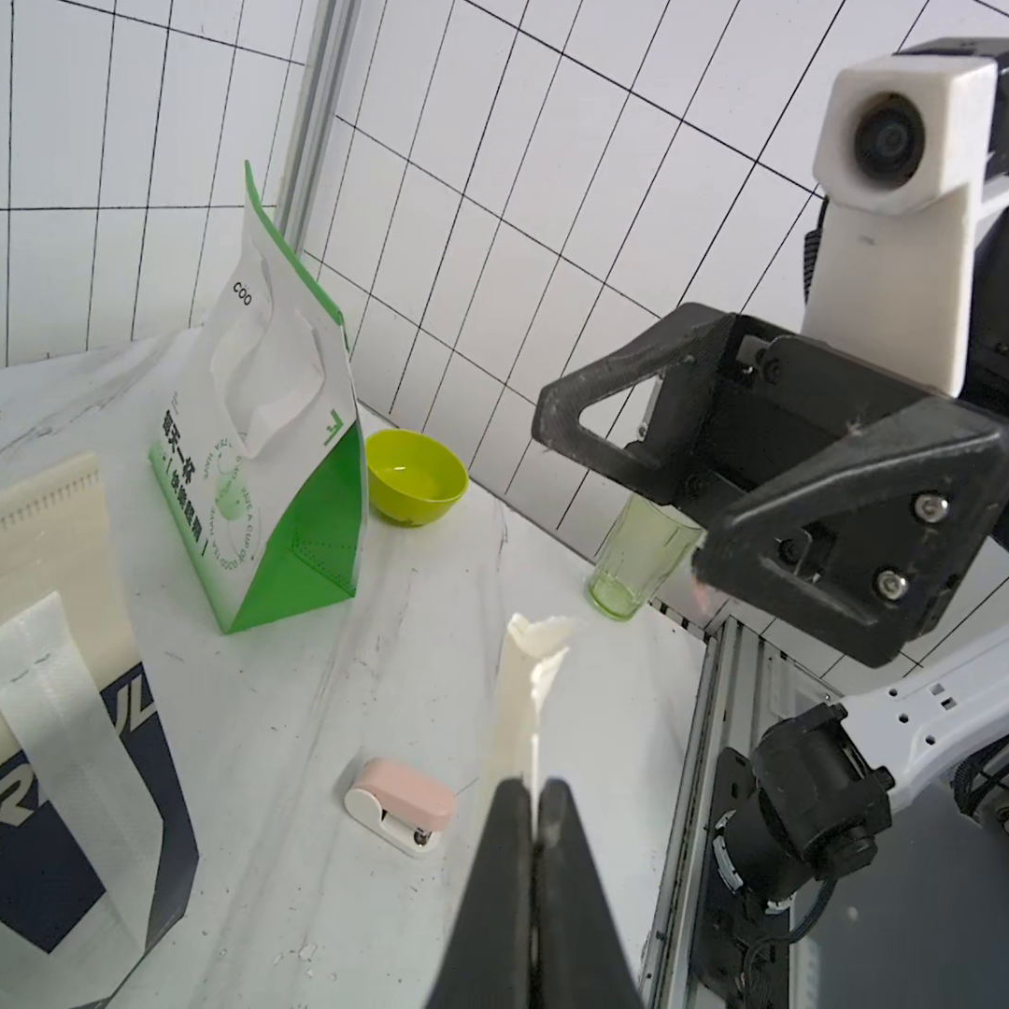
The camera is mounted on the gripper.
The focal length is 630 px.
What is the distance between the camera and the pink stapler in millimeters? Answer: 399 millimeters
Figure out the length of the pink stapler. Give it in millimeters. Answer: 63 millimeters
